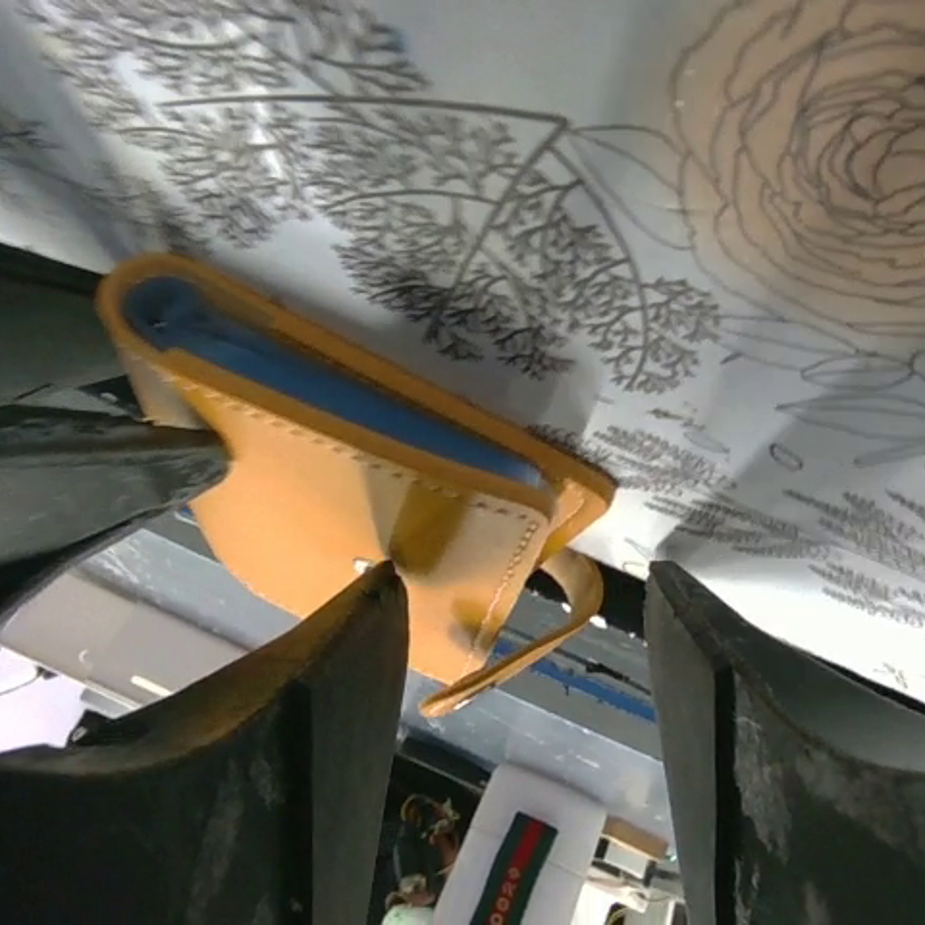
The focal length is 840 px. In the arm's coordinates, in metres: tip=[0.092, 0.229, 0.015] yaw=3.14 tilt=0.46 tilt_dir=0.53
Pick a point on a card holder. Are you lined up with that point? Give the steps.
Card holder: at (382, 473)
Spot straight below the gripper: (525, 574)
Error right in the picture ≈ -0.021 m
Error up in the picture ≈ 0.032 m
Picture right, in the arm's axes = (cos(yaw), sin(yaw)) = (cos(3.14), sin(3.14)) = (-1.000, 0.002)
Picture up, in the arm's axes = (-sin(yaw), cos(yaw)) = (-0.002, -1.000)
Move = error right × picture right + error up × picture up = -0.021 × (-1.000, 0.002) + 0.032 × (-0.002, -1.000) = (0.021, -0.032) m
New position = tip + move = (0.092, 0.229) + (0.021, -0.032) = (0.113, 0.197) m
Distance to move = √(0.021² + (-0.032)²) = 0.038 m
Lined up (within 0.02 m)? 0.038 ≥ 0.02, so no
